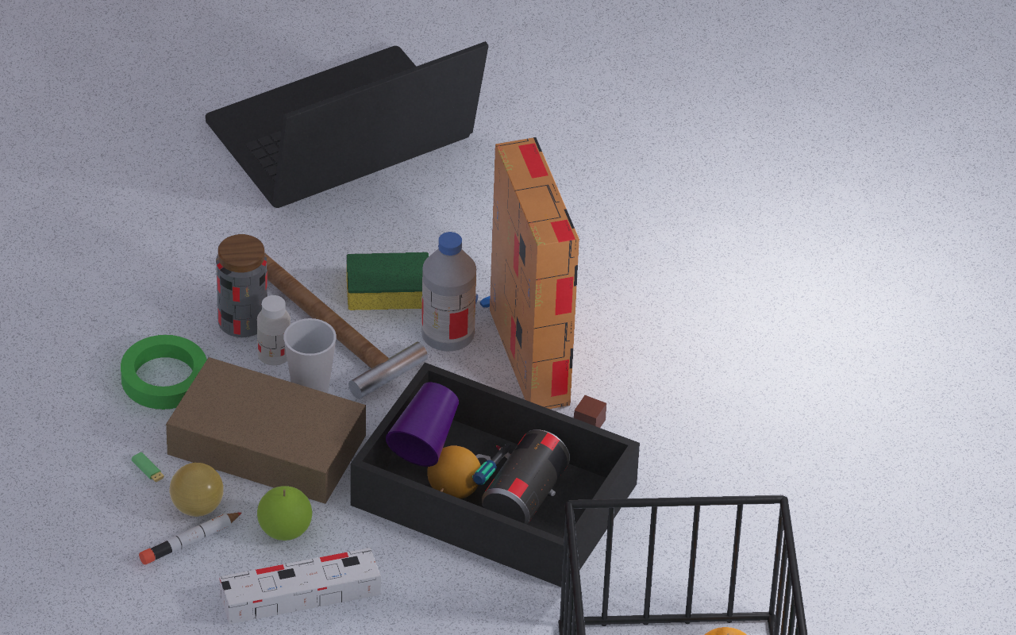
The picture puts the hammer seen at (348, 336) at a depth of 17.9 feet.
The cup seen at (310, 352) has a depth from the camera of 17.8 feet.
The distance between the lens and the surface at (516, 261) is 17.5 feet.
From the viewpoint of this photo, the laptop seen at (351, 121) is 18.3 feet away.
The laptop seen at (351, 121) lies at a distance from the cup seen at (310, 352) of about 1.2 feet.
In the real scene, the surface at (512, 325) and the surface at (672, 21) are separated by 2.4 feet, point to point.
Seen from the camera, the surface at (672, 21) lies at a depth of 19.6 feet.
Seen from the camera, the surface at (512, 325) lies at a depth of 17.8 feet.
